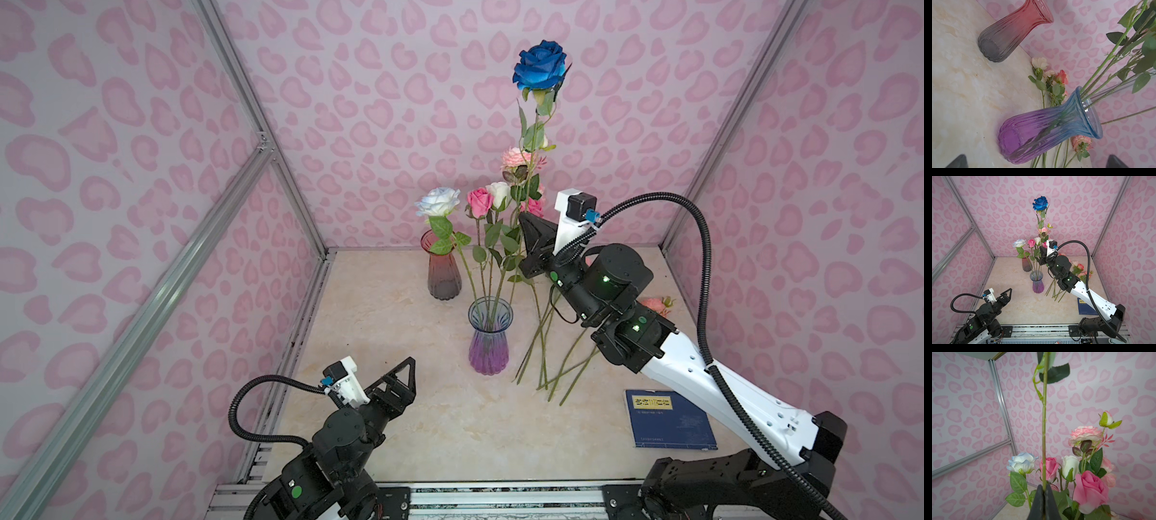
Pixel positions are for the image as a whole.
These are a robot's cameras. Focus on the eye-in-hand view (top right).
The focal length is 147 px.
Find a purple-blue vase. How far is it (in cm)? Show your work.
Location: (1047, 130)
Edges: (998, 144), (1095, 110)
Apparent size = √((1095 - 998)² + (144 - 110)²) = 103 px
Actual size ≈ 23.1 cm
Depth = focal length · actual size / apparent size = 147 · 23.1 / 103 = 33.0 cm
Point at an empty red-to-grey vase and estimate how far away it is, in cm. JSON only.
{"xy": [1012, 28], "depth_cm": 39.9}
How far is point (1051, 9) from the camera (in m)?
0.61
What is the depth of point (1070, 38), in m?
0.71
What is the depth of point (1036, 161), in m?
0.43
